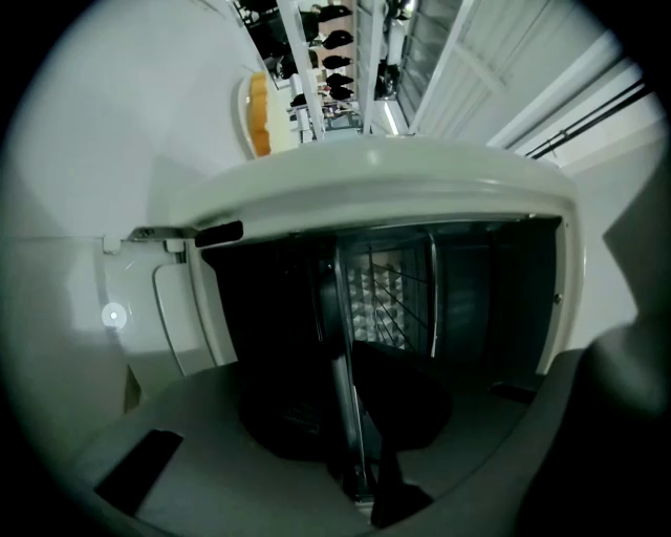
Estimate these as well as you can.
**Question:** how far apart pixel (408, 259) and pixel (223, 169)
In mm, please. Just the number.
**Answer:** 291

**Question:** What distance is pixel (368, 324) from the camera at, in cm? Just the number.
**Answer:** 29.8

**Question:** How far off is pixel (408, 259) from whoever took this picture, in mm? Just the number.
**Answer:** 275

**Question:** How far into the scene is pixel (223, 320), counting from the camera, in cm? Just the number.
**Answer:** 6.4

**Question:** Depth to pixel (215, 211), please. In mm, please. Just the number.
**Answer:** 48

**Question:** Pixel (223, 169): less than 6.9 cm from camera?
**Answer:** No

